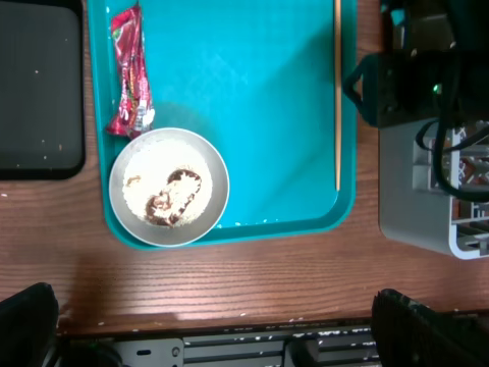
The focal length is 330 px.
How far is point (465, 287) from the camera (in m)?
0.488
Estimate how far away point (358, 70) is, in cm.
32.7
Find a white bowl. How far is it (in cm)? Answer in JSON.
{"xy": [155, 234], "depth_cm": 34.6}
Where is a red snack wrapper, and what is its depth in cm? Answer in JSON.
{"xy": [131, 121], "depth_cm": 32.8}
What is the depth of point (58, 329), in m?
0.365
